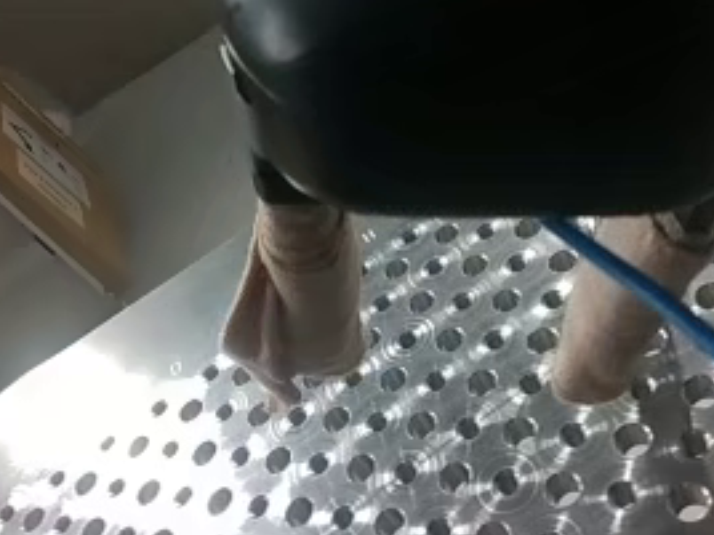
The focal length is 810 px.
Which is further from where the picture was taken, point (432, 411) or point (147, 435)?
point (147, 435)

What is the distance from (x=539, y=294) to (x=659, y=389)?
1.90 inches

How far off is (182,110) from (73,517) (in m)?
1.878

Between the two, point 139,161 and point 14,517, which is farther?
point 139,161

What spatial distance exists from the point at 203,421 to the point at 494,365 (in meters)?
0.097

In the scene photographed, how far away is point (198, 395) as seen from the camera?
0.267 meters

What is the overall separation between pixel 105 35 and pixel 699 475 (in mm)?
2280

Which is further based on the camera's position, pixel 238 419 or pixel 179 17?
pixel 179 17

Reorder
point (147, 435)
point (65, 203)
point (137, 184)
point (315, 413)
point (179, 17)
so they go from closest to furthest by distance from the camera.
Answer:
point (315, 413) → point (147, 435) → point (65, 203) → point (137, 184) → point (179, 17)

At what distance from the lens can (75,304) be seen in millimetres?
1500

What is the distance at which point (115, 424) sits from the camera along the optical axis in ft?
0.909

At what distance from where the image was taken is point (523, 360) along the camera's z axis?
0.214m

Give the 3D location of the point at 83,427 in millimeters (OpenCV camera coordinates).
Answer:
(-93, 55, 284)

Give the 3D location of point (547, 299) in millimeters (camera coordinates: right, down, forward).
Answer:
(54, 9, 225)

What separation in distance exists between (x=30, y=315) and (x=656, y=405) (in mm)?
1437

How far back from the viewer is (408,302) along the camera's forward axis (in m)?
0.250

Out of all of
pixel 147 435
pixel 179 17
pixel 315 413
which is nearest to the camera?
pixel 315 413

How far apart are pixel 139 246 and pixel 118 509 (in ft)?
4.926

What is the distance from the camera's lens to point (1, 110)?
1.555 meters

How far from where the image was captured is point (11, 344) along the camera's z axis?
1481 mm

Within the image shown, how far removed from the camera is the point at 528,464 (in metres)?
0.193

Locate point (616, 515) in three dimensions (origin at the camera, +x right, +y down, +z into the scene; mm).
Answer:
(57, 55, 174)

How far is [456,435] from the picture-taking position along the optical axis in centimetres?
20.9
